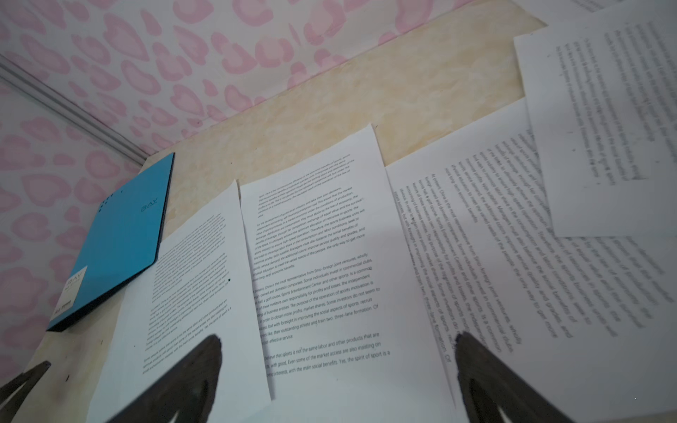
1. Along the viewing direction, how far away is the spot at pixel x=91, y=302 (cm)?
approximately 42.1 centimetres
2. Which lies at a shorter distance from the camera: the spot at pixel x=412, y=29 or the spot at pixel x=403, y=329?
the spot at pixel x=403, y=329
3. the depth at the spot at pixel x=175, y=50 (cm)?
approximately 45.1 centimetres
